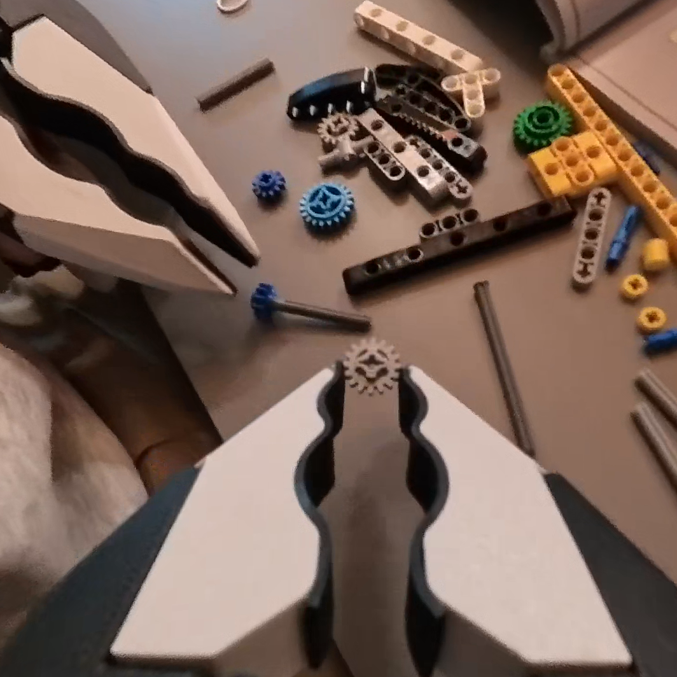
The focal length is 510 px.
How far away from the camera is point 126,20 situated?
0.308 meters

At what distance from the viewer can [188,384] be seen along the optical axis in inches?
8.37

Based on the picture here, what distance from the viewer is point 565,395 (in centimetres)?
16.2

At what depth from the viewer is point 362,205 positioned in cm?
21.7

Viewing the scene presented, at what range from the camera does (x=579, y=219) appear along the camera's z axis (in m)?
0.191

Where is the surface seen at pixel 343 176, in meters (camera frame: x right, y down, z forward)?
(0.004, -0.065, 0.227)

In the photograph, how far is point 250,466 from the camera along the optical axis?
0.307ft

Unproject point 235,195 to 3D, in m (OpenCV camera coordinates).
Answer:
(-0.043, -0.059, 0.236)

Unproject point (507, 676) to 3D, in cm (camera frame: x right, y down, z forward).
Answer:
(2.1, 4.3, 5.8)

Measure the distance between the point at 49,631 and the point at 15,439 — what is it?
105 mm

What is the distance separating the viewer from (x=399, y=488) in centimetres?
16.2

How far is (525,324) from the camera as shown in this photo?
17.7 centimetres

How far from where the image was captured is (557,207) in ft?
0.609
